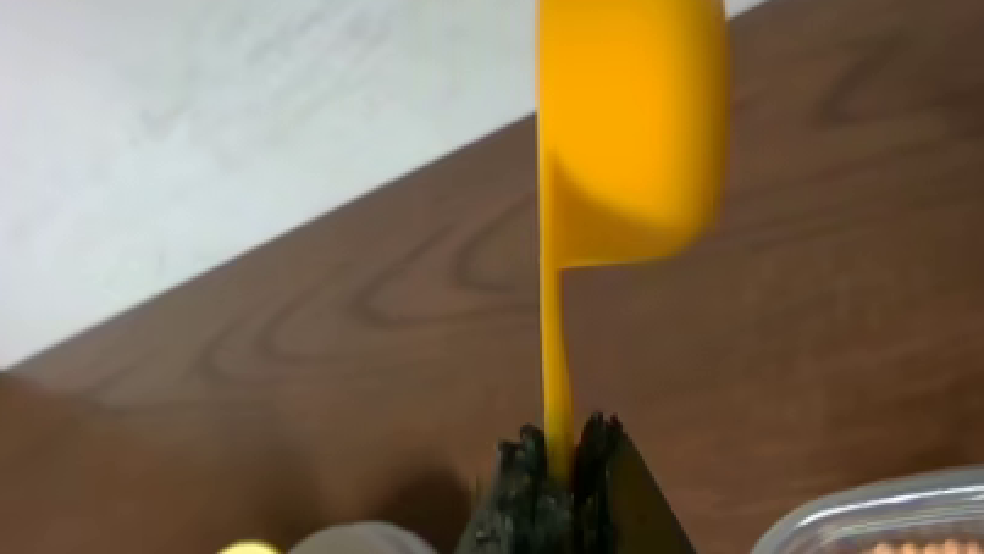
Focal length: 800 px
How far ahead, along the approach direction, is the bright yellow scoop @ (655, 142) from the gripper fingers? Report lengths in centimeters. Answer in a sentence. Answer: The remaining forward travel before the fingers are even with the bright yellow scoop @ (655, 142) is 3.7 cm.
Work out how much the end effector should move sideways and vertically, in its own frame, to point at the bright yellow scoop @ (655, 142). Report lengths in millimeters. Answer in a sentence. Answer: The gripper should go 16 mm to the right and 34 mm up.
